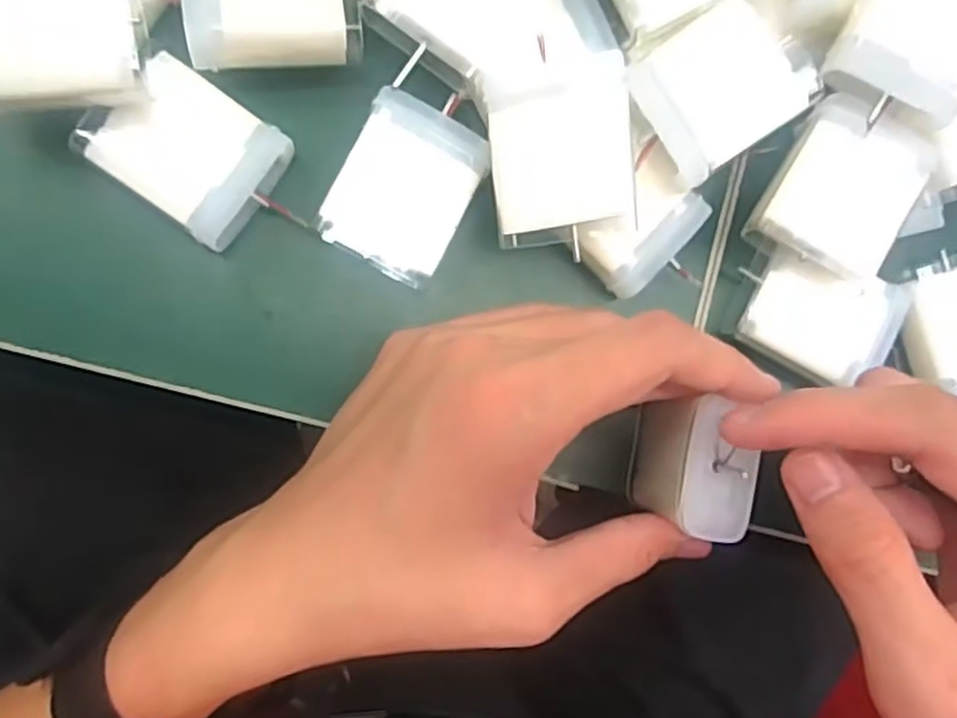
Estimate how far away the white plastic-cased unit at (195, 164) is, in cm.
23.7
